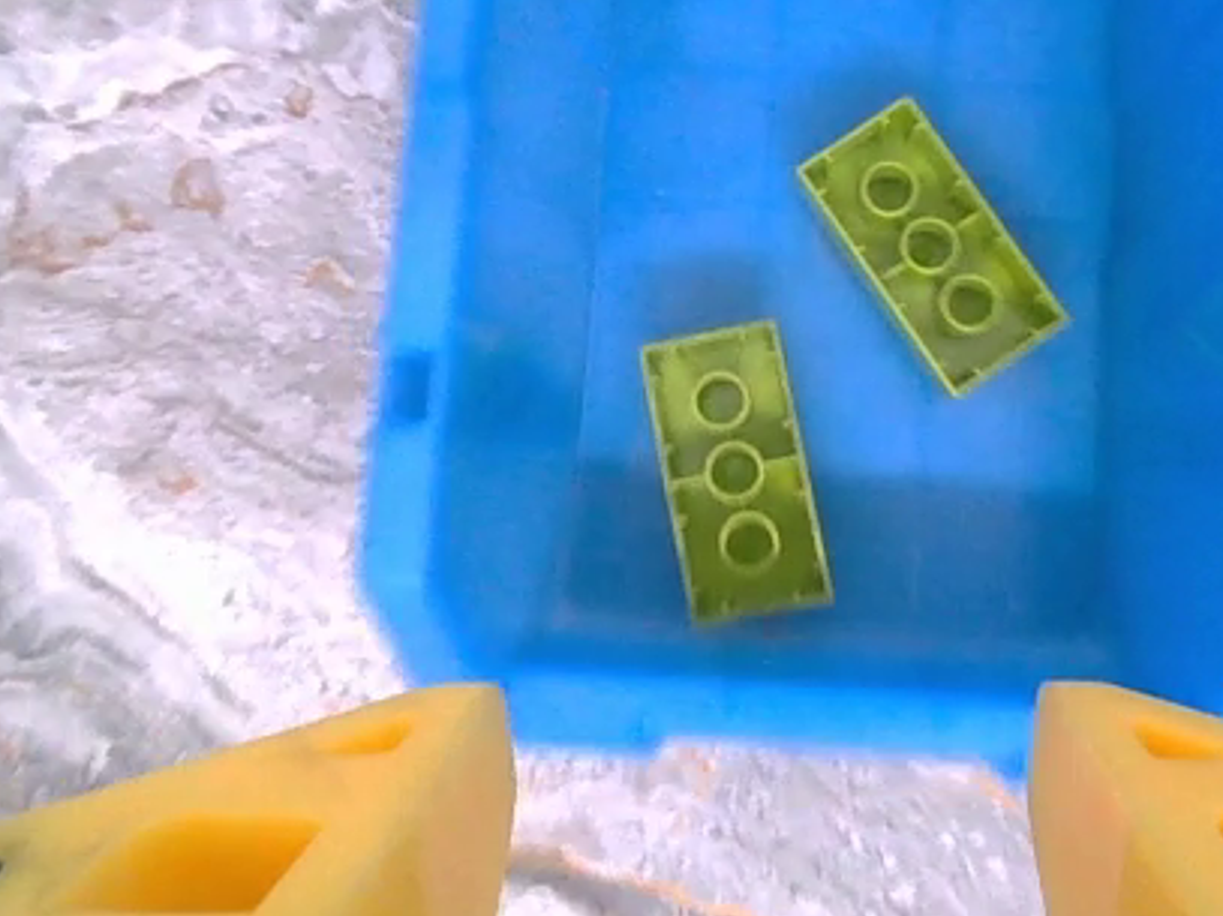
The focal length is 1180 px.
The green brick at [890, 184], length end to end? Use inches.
~2.5 in

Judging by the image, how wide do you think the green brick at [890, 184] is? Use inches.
~1.2 in

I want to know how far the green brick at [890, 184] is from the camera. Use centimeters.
~27.8 cm

